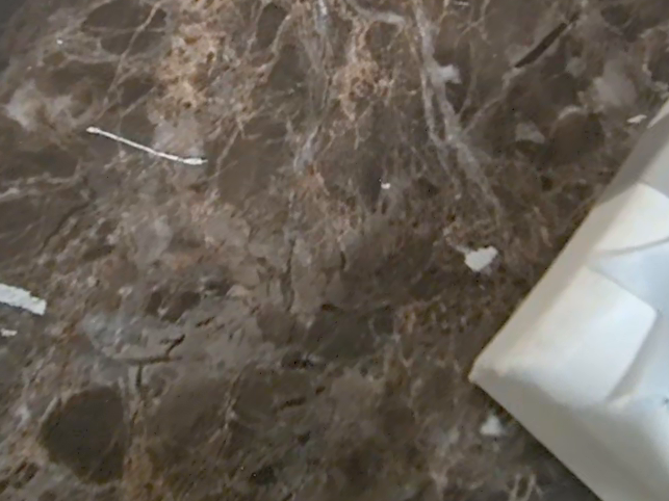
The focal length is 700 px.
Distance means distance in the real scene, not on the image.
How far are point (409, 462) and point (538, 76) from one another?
85 millimetres

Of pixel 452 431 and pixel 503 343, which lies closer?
pixel 503 343

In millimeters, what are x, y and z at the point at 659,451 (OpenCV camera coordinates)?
(48, 27, 111)

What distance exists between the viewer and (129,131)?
0.158 metres

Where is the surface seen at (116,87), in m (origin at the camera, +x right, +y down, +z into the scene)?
(-0.051, -0.036, 0.159)

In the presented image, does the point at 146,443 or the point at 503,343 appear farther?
the point at 146,443

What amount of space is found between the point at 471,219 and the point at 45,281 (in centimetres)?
9.2

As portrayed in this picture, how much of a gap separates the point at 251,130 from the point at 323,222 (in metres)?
0.026

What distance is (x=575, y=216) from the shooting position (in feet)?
0.515

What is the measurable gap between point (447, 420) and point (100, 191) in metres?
0.086

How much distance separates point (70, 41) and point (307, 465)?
0.103 m

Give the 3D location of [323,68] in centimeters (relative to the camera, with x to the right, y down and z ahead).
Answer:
(-0.3, -4.1, 16.2)

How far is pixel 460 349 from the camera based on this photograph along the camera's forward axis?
0.151 metres

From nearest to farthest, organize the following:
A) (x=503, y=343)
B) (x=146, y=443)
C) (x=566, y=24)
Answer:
(x=503, y=343) → (x=146, y=443) → (x=566, y=24)

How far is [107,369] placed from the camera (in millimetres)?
148

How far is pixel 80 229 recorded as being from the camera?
6.02 inches

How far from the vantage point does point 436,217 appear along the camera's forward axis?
0.156 metres

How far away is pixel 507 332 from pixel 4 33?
130mm

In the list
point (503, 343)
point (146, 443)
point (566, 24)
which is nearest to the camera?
point (503, 343)

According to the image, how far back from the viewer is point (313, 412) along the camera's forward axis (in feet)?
0.485

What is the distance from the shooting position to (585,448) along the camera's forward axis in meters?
0.116

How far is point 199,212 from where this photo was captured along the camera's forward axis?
155 millimetres

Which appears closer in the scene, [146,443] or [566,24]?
[146,443]
